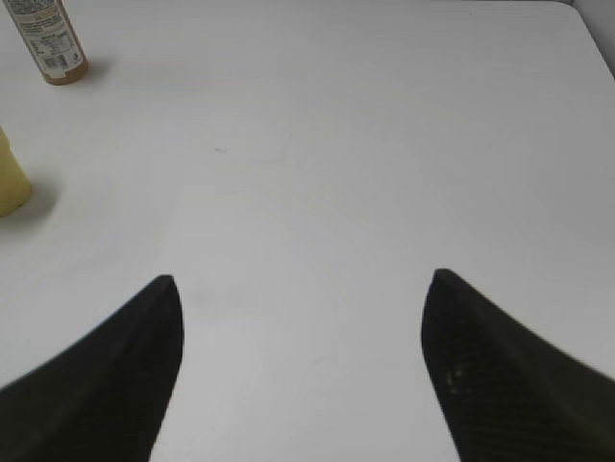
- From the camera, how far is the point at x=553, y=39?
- 0.54m
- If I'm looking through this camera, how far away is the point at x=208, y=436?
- 0.30m
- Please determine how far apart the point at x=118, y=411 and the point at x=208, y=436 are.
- 0.25m
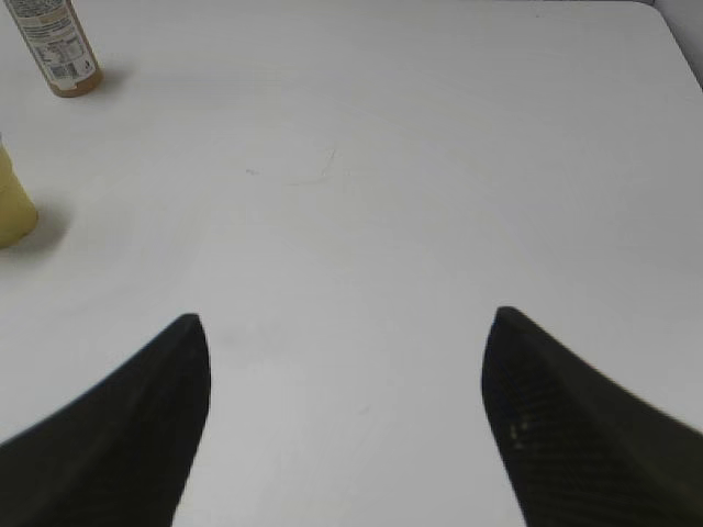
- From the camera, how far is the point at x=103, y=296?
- 0.38m
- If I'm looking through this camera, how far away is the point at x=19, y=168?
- 0.46m
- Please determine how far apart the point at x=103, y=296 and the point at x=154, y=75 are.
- 0.26m
